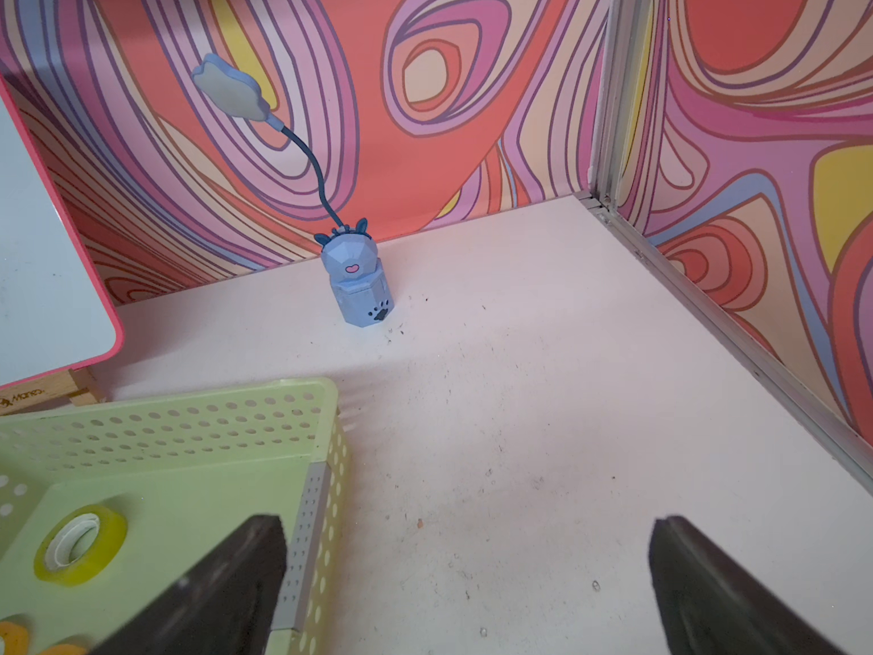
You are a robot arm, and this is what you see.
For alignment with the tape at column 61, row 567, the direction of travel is left.
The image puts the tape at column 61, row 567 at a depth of 28 centimetres.
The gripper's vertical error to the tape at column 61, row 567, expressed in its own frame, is 19 centimetres down.
